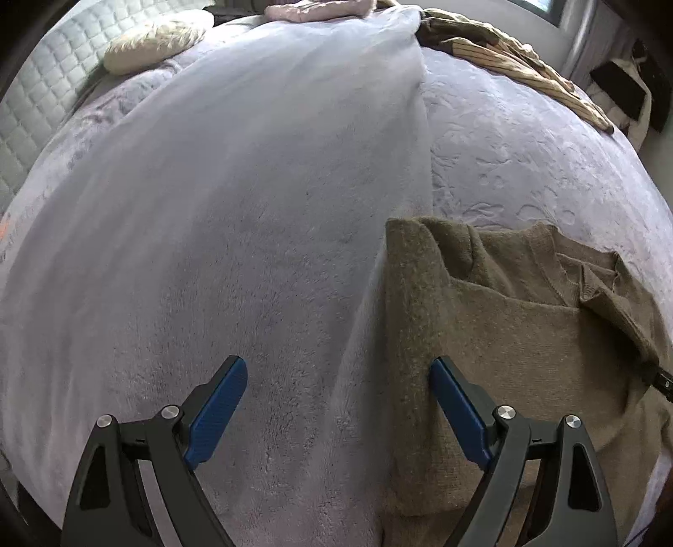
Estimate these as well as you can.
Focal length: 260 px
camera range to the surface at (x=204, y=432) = 70 mm
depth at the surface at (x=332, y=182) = 174 mm
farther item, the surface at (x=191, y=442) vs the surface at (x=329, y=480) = the surface at (x=329, y=480)
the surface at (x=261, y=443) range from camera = 118 mm
